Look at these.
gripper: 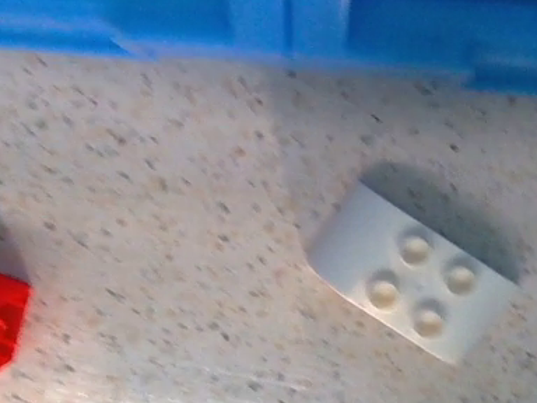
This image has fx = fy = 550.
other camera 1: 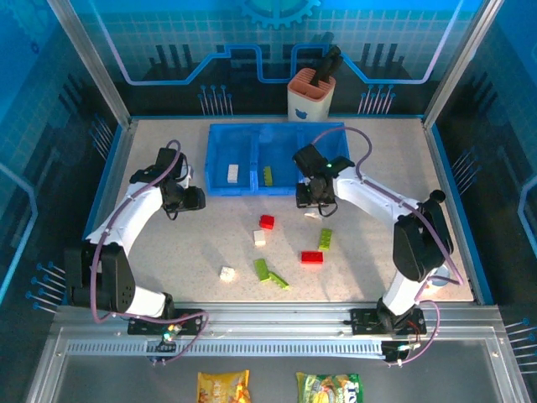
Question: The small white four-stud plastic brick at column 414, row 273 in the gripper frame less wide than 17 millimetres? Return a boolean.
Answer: False

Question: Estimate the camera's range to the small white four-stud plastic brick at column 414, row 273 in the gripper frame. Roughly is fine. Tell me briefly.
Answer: About 163 millimetres.

